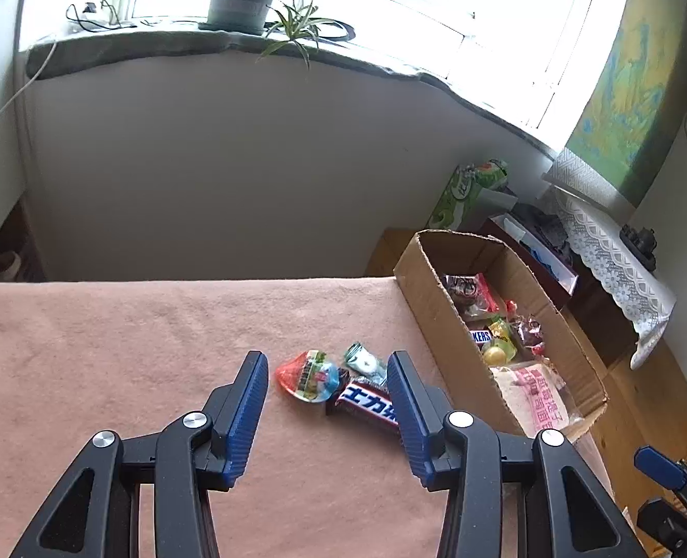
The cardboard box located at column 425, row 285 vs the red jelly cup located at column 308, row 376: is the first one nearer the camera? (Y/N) N.
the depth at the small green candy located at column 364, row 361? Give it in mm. 268 mm.
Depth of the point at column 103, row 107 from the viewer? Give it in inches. 16.0 in.
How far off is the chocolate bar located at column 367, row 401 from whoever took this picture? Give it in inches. 8.8 in.
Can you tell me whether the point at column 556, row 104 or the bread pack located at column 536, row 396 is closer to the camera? The bread pack located at column 536, row 396.
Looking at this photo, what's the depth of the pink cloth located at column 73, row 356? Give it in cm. 17.6 cm.
